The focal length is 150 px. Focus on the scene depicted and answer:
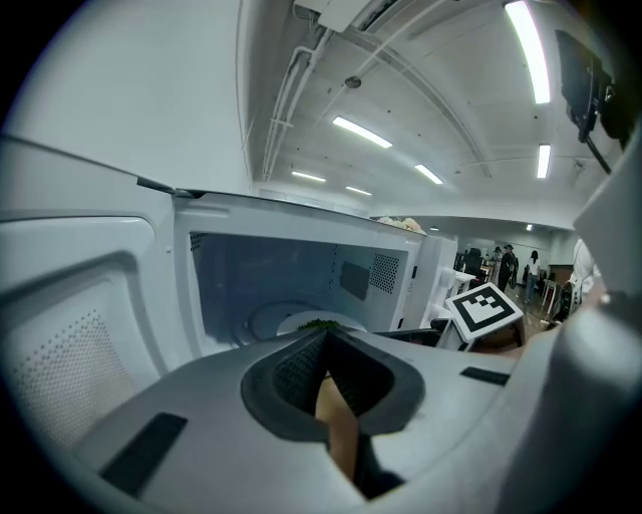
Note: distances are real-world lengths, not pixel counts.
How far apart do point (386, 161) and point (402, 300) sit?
16.631 ft

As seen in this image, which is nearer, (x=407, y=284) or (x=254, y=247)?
(x=407, y=284)

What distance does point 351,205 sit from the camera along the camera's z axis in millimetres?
6042

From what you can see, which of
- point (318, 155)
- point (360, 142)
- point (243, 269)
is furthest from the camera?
point (318, 155)

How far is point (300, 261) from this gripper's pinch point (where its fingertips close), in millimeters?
304

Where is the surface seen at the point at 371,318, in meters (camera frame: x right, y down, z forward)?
(0.097, 0.129, 0.285)

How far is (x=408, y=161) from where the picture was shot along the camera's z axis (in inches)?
144.23

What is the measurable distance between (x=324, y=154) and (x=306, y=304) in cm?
502.1

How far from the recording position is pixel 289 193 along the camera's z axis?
507.5 cm

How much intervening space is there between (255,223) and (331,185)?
6097 millimetres

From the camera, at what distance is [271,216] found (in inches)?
5.02

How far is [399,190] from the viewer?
545.0 cm

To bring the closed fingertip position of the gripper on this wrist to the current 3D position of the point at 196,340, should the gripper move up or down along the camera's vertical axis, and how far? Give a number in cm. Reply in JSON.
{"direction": "down", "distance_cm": 3.3}

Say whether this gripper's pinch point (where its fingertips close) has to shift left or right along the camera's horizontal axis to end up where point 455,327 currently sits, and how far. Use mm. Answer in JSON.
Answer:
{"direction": "right", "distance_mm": 120}

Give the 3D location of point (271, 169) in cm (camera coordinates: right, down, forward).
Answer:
(-146.6, -242.6, 381.2)

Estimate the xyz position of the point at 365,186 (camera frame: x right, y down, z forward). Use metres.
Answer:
(1.738, -2.842, 5.805)

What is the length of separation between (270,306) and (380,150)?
467.7cm

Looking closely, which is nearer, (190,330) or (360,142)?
(190,330)

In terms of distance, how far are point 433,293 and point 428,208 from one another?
234.13 inches

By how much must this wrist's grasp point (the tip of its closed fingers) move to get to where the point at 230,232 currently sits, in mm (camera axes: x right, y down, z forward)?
(-87, -73, 6)

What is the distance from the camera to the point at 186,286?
0.104 meters

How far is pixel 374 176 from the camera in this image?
5.010 m

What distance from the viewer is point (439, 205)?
4337mm

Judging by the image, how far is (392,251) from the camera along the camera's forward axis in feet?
0.841

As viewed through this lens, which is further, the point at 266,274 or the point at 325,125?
the point at 325,125

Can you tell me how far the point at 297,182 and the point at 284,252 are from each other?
5442 millimetres

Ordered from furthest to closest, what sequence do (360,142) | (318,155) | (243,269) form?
(318,155) > (360,142) > (243,269)
